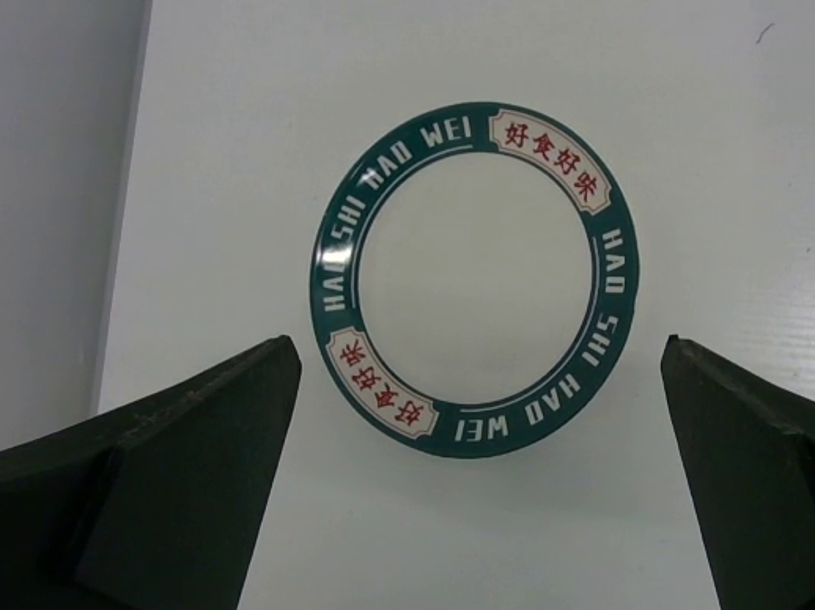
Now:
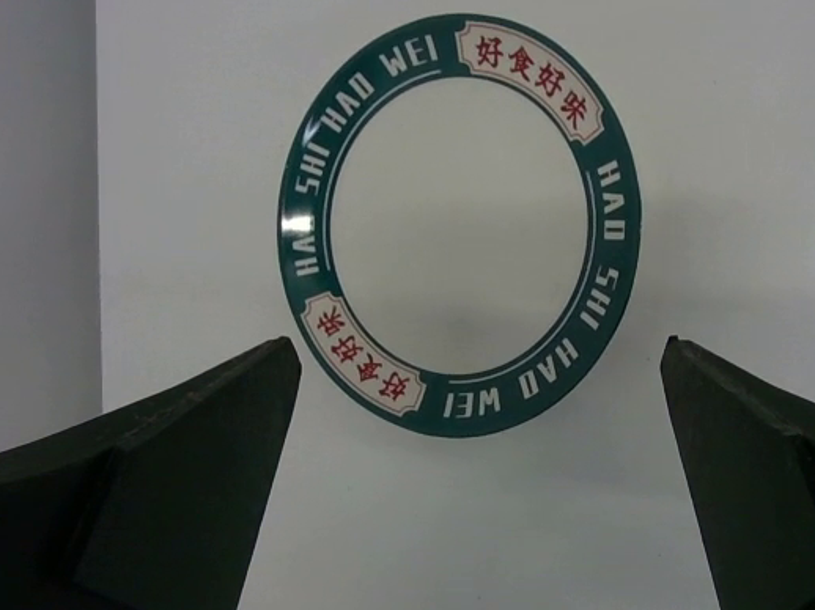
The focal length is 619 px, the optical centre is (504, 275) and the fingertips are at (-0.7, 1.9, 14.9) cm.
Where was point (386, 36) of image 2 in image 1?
[428, 114]
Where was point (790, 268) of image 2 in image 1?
[755, 323]
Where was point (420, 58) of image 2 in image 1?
[456, 135]
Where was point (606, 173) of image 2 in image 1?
[610, 239]
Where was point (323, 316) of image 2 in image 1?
[346, 348]
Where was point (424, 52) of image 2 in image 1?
[459, 130]
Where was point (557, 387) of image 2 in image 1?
[560, 415]
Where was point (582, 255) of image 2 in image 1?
[586, 305]
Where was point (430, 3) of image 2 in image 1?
[466, 91]
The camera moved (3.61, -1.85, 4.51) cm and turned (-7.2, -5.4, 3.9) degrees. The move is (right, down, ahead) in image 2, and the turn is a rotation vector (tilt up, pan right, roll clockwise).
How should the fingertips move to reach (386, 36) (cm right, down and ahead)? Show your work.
Match in image 1: (428, 114)
Lens distortion: small
Corrected for the turn = (428, 114) rotated by (7.2, 5.4, -3.9) degrees = (471, 33)
Disparity in x = 471 - 386 = 85 px
Pixels from centre = 471 - 504 = -33 px
Depth = (focal length * move right - pixels from centre * move ahead) / disparity = (619 * 3.61 - (-33) * 4.51) / 85 = (2234.59 - (-148.83)) / 85 = 2383.42 / 85 = 28.0 cm
Right of the camera = (x - centre x) * depth / focal length = (386 - 504) * 28.0 / 619 = -5.3 cm
Down from the camera = (y - centre y) * depth / focal length = (36 - 275) * 28.0 / 619 = -10.8 cm
From the fingertips = (right, down, depth) - fingertips = (-5.3, -10.8, 28.0) - (-0.7, 1.9, 14.9) = (-4.6, -12.7, 13.1) cm
Between the fingers? no
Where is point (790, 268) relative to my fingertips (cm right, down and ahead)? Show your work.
Match in image 1: (755, 323)
Lens distortion: small
Corrected for the turn = (755, 323) rotated by (7.2, 5.4, -3.9) degrees = (826, 225)
Disparity in y = 225 - 268 = -43 px
Pixels from centre = 225 - 275 = -50 px
Depth = (focal length * move down - pixels from centre * move ahead) / disparity = (619 * (-1.85) - (-50) * 4.51) / (-43) = (-1145.15 - (-225.5)) / (-43) = -919.65 / (-43) = 21.4 cm
Right of the camera = (x - centre x) * depth / focal length = (790 - 504) * 21.4 / 619 = 9.9 cm
Down from the camera = (y - centre y) * depth / focal length = (268 - 275) * 21.4 / 619 = -0.2 cm
From the fingertips = (right, down, depth) - fingertips = (9.9, -0.2, 21.4) - (-0.7, 1.9, 14.9) = (10.6, -2.1, 6.5) cm
Between the fingers? no
